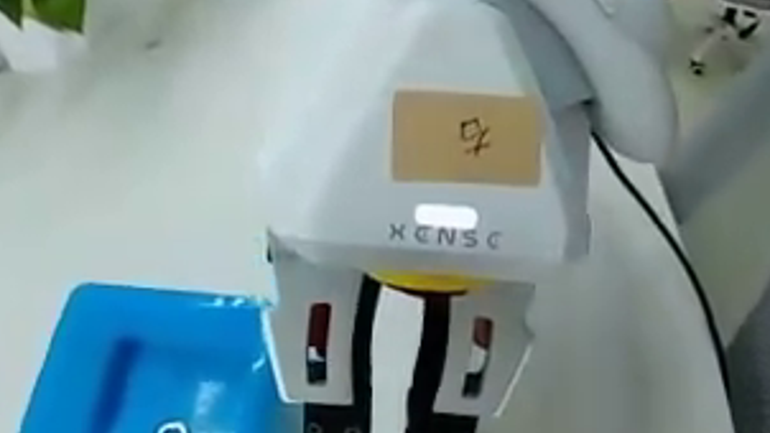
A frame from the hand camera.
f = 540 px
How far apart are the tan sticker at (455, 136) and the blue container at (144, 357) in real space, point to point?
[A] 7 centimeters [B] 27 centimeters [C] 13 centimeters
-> [B] 27 centimeters
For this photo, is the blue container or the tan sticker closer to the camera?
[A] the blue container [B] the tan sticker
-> [B] the tan sticker
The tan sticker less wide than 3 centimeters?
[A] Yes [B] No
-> [A] Yes
